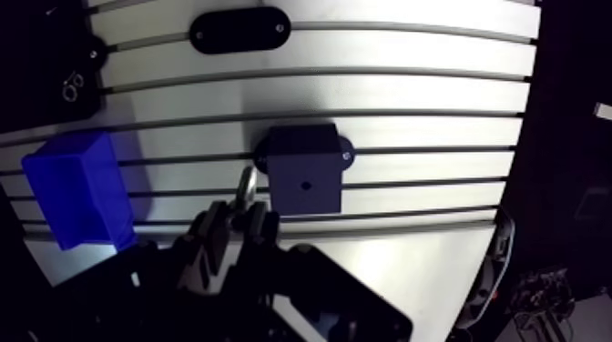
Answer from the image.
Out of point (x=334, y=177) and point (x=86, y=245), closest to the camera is point (x=334, y=177).
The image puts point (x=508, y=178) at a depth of 1624 millimeters.
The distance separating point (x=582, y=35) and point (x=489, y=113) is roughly 1525 millimeters.
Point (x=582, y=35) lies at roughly 1191 millimeters from the camera.
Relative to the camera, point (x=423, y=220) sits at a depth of 479 millimeters.
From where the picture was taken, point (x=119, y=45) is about 339 millimeters away.
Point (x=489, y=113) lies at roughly 395 millimeters from the camera.
